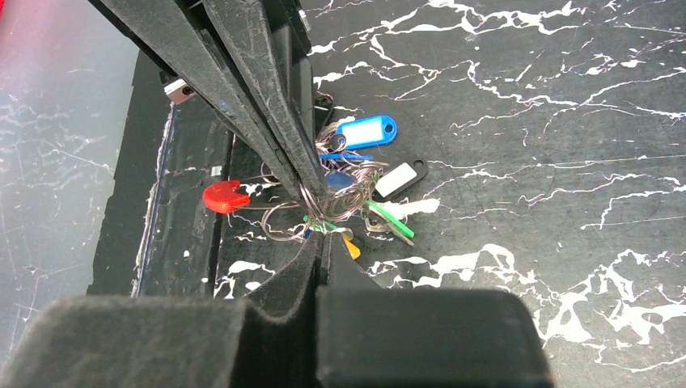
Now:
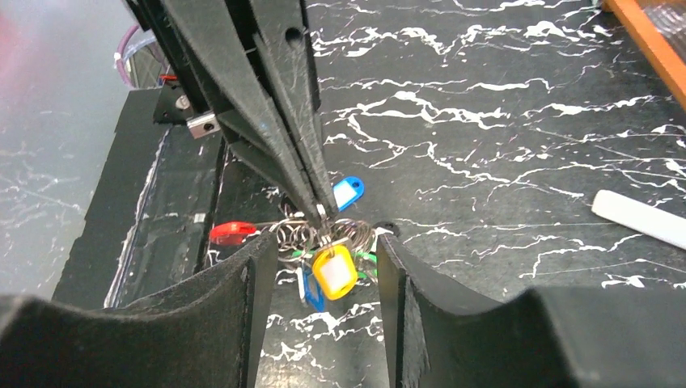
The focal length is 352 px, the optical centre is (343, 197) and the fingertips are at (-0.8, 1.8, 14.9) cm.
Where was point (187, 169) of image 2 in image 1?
[201, 118]
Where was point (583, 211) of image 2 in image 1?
[684, 137]
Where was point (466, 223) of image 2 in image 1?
[513, 162]
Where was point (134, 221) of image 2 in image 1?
[156, 179]
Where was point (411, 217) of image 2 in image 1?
[443, 157]
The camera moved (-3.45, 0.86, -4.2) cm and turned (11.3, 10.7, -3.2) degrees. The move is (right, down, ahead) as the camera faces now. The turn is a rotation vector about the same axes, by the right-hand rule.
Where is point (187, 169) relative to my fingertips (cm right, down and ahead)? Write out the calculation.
Same point in image 1: (201, 118)
Lens distortion: small
With the camera's turn undone = (201, 118) rotated by (-11.3, -10.7, 3.2) degrees = (126, 174)
Parallax in x = 126 - 187 = -61 px
Pixels from centre = 126 - 343 = -217 px
Depth = (focal length * move right - pixels from centre * move ahead) / parallax = (352 * (-3.45) - (-217) * (-4.2)) / (-61) = (-1214.4 - 911.4) / (-61) = -2125.8 / (-61) = 34.8 cm
Right of the camera ≈ -15.6 cm
Down from the camera ≈ -2.8 cm
From the fingertips = (right, down, depth) - fingertips = (-15.6, -2.8, 34.8) - (-0.8, 1.8, 14.9) = (-14.8, -4.6, 19.9) cm
Would the fingertips close on that exact spot? no
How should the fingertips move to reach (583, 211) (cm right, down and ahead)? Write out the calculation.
Same point in image 1: (684, 137)
Lens distortion: small
With the camera's turn undone = (684, 137) rotated by (-11.3, -10.7, 3.2) degrees = (574, 225)
Parallax in y = 225 - 211 = 14 px
Pixels from centre = 225 - 197 = 28 px
Depth = (focal length * move down - pixels from centre * move ahead) / parallax = (352 * 0.86 - 28 * (-4.2)) / 14 = (302.72 - (-117.6)) / 14 = 420.32 / 14 = 30.0 cm
Right of the camera ≈ 20.7 cm
Down from the camera ≈ 1.2 cm
From the fingertips = (right, down, depth) - fingertips = (20.7, 1.2, 30.0) - (-0.8, 1.8, 14.9) = (21.5, -0.6, 15.1) cm
Would the fingertips close on that exact spot? no
